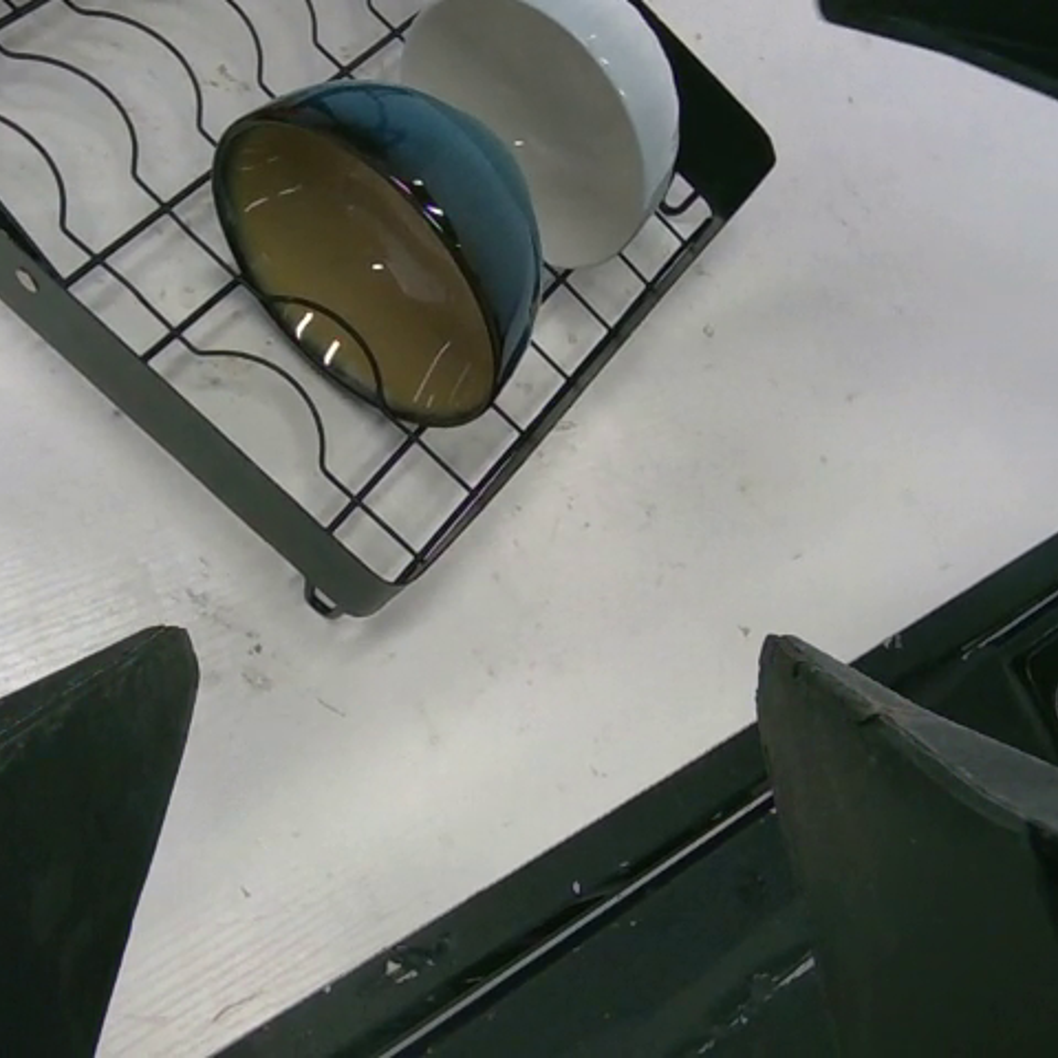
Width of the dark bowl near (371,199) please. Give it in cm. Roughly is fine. 11 cm
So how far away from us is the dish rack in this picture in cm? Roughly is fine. 37 cm
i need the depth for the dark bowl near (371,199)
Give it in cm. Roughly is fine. 29 cm
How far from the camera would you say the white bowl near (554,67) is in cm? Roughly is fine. 34 cm
